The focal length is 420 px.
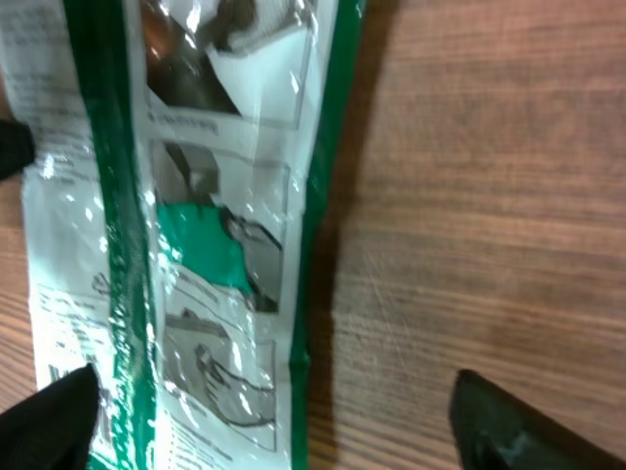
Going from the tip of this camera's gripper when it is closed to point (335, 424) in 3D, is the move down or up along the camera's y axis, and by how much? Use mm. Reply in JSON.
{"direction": "down", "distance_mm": 26}

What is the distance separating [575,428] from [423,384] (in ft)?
0.116

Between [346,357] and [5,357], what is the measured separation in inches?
8.05

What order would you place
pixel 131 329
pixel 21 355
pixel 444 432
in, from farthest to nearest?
1. pixel 21 355
2. pixel 131 329
3. pixel 444 432

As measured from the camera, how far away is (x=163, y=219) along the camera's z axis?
11.7 centimetres

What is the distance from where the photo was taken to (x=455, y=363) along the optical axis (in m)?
0.113

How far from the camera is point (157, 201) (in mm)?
117

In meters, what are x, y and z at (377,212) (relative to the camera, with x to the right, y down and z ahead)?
(0.016, -0.006, 0.110)

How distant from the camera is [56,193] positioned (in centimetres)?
14.3

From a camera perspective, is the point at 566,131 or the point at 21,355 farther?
the point at 21,355

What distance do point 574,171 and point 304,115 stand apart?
0.057m

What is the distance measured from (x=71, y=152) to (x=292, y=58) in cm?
9.0

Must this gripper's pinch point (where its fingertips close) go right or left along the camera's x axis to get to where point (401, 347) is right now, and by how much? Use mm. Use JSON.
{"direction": "right", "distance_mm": 33}

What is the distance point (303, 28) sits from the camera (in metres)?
0.086

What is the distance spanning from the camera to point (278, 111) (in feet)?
0.307

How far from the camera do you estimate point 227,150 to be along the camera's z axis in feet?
0.331

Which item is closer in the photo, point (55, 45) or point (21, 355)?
point (55, 45)

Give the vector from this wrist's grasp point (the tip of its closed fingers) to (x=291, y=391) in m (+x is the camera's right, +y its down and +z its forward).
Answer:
(0.002, 0.010, 0.027)

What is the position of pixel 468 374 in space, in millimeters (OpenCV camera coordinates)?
(33, 29, 92)

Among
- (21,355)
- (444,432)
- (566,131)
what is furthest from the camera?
(21,355)

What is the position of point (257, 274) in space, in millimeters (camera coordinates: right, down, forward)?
(-14, 10, 108)

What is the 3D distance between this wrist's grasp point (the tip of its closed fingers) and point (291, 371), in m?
0.023

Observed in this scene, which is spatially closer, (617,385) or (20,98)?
(617,385)

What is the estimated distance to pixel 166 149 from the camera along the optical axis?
0.109m

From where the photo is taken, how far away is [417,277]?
0.110m

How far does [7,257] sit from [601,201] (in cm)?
22.7

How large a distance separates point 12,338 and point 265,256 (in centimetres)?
18.6
